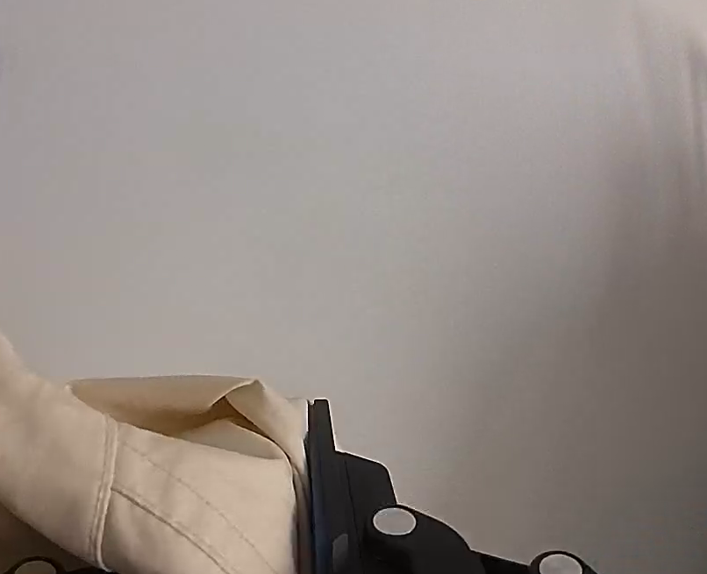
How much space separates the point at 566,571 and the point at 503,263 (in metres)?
0.411

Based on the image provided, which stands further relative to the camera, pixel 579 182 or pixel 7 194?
pixel 579 182

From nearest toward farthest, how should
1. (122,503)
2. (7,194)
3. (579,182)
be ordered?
(122,503), (7,194), (579,182)

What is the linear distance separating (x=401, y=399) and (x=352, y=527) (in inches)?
13.57

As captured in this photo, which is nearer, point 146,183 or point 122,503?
point 122,503

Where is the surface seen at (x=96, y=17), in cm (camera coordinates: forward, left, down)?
(39.8, 22.3, -24.4)

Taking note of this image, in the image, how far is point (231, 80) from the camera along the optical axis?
42.1 cm

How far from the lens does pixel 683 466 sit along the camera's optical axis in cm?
49.0

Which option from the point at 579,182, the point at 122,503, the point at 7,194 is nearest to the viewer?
the point at 122,503

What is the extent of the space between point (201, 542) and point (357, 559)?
24mm

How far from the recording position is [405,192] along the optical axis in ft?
1.465

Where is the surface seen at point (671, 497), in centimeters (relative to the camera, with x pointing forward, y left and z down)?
(48.0, -35.2, 22.2)

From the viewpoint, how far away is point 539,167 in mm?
485

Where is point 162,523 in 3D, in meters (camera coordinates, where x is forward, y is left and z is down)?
(0.071, 0.028, 0.035)

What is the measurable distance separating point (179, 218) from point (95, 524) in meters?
0.354

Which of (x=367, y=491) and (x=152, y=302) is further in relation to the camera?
(x=152, y=302)

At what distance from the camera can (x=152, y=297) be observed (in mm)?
383

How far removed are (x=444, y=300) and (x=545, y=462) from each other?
176 millimetres

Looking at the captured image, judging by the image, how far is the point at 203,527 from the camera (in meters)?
0.074

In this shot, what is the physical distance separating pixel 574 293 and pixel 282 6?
0.375 metres

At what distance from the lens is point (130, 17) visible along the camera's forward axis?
406 millimetres

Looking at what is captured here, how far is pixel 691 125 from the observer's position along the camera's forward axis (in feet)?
1.831

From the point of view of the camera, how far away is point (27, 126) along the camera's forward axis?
0.372 m
